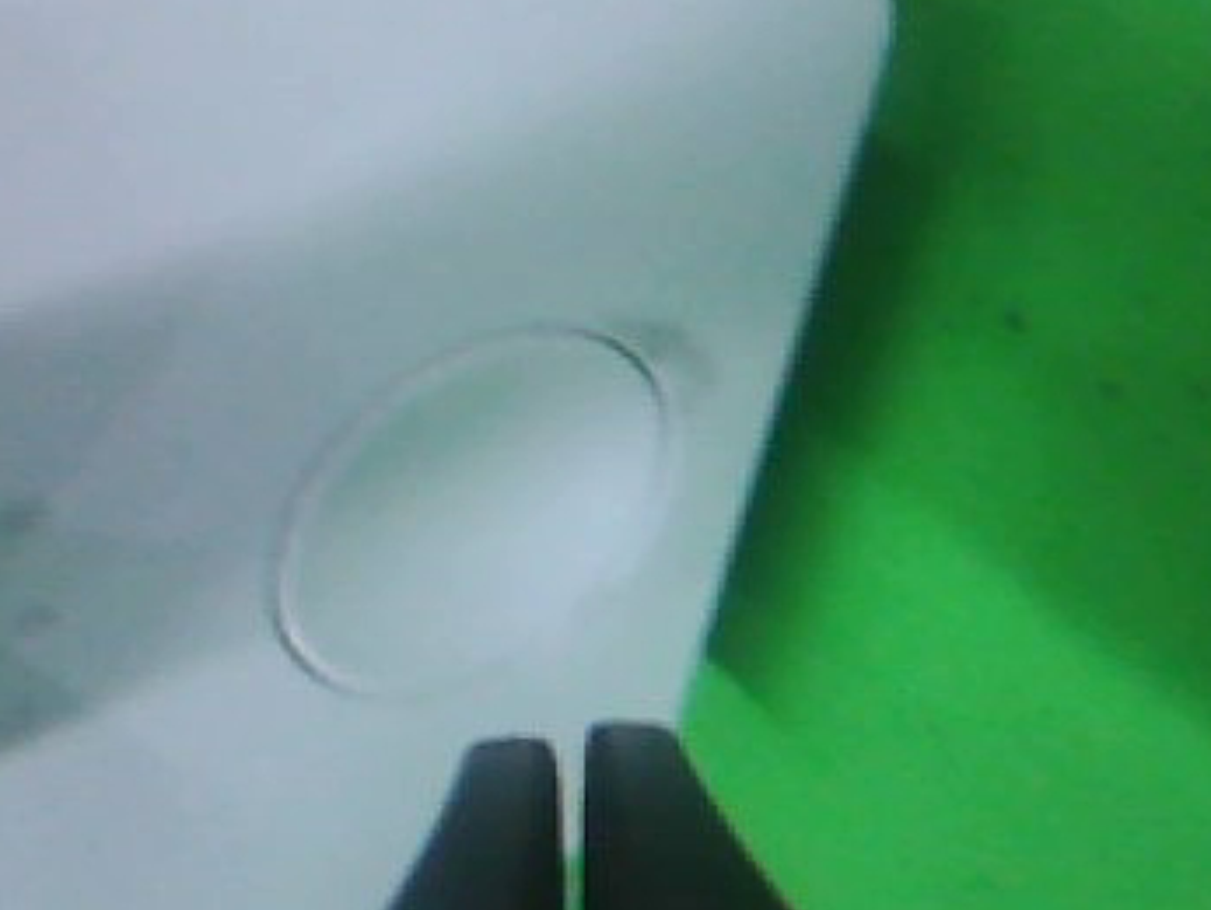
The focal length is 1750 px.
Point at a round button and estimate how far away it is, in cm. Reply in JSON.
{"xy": [495, 495], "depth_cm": 13.4}
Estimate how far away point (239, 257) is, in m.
0.111
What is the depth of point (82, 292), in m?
0.106
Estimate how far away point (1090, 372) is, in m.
0.140
